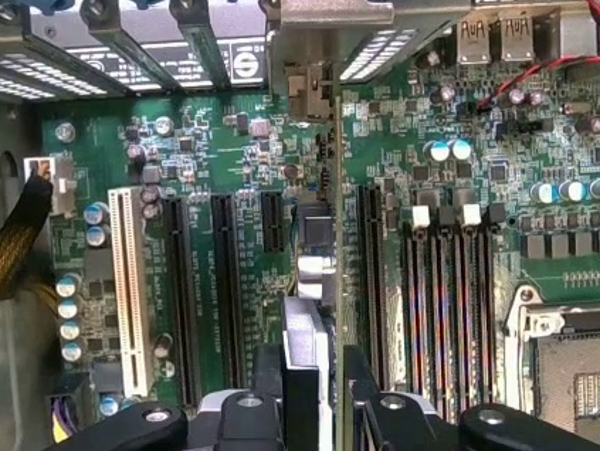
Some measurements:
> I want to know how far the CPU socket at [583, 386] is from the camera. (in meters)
0.252
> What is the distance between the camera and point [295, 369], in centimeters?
13.1
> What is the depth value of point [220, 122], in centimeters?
23.2
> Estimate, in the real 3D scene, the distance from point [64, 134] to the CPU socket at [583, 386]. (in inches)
9.7
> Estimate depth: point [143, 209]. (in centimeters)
22.7
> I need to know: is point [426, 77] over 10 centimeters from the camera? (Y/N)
Y
